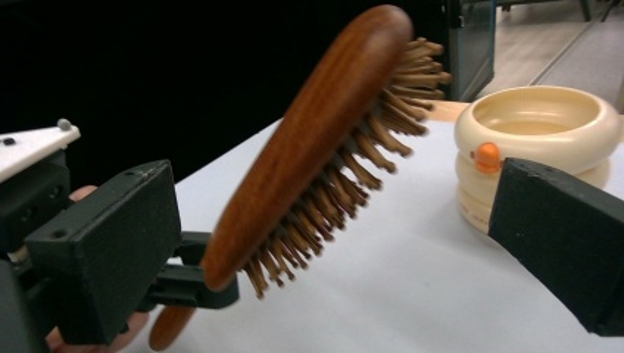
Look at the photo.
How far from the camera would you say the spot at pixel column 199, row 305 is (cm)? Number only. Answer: 16.9
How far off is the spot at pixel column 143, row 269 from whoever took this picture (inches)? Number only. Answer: 2.8
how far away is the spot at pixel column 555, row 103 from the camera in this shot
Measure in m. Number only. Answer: 0.248
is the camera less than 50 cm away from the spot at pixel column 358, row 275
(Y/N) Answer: Y
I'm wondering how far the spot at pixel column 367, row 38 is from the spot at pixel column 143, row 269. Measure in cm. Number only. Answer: 8.3
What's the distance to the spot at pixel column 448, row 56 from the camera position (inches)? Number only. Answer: 55.3
